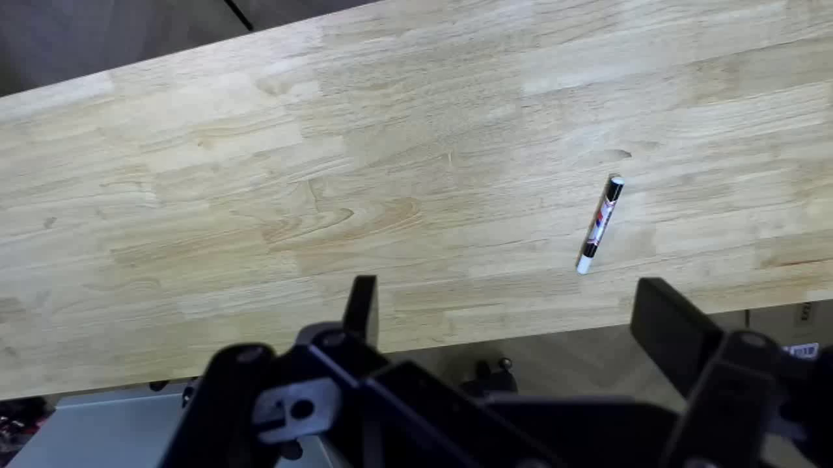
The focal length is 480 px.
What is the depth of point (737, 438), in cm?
7.7
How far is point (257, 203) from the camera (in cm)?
68.1
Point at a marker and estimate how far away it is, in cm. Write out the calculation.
Pixel: (600, 223)
Edge pixels: (579, 273), (618, 176)
Size in pixels = √((618 − 579)² + (273 − 176)²) = 105 px
Physical size ≈ 15.0 cm
Distance from the camera = focal length × physical size ÷ size in pixels = 480 × 15.0 ÷ 105 = 68.6 cm
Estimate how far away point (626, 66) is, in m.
0.551
